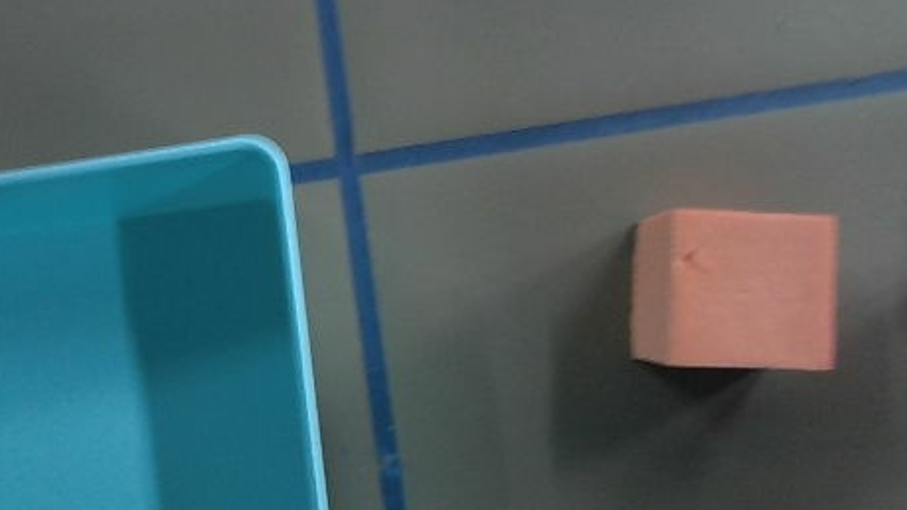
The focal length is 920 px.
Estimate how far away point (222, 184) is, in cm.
39.4
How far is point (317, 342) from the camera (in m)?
0.426
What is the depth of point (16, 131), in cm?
43.9
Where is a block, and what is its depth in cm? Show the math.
Location: (734, 285)
Opposite edges: (634, 286), (835, 292)
Apparent size = sqrt((835 - 634)**2 + (292 - 286)**2) = 201 px
Physical size ~ 8.0 cm
Distance = focal length * physical size / apparent size = 920 * 8.0 / 201 = 36.6 cm
